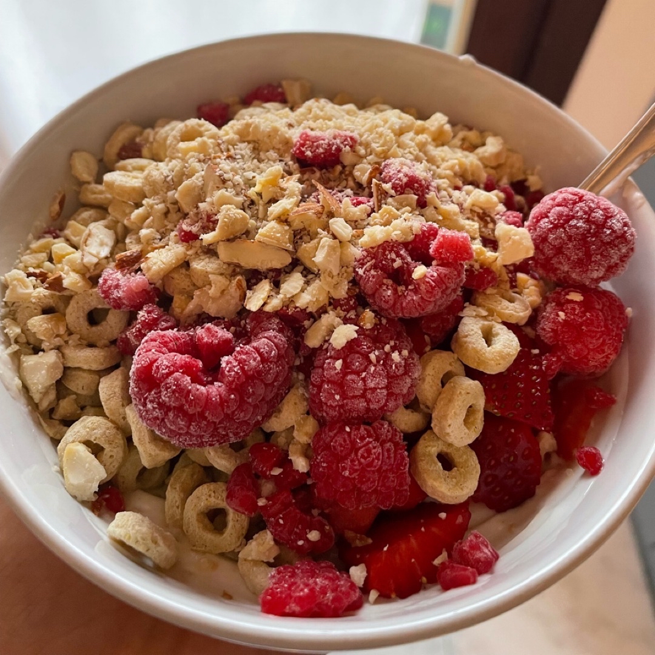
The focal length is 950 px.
### open gripper how much for the oat cereal ring at (438, 475)? Answer in inches.
Best guess: 0.5 inches.

### What's the actual width across the sugar-frosted raspberry at (208, 389)? Answer in inches.
Probably around 1.0 inches.

### Distance of the sliced strawberry at (407, 547) relative to the oat cereal ring at (438, 475)? Answer in inches.
Around 0.5 inches.

